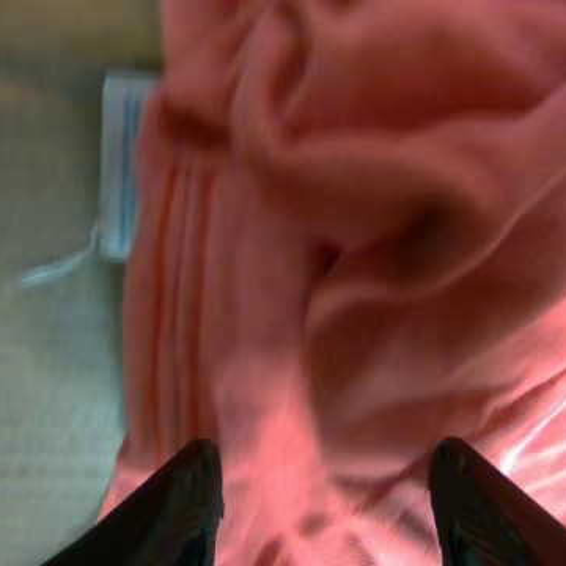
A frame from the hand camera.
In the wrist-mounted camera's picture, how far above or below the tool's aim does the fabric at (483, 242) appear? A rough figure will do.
Up: 4cm.
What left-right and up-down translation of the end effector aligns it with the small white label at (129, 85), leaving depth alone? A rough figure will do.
Left: 3cm and up: 6cm.
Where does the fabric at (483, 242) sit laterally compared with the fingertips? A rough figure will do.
Right: 3cm.
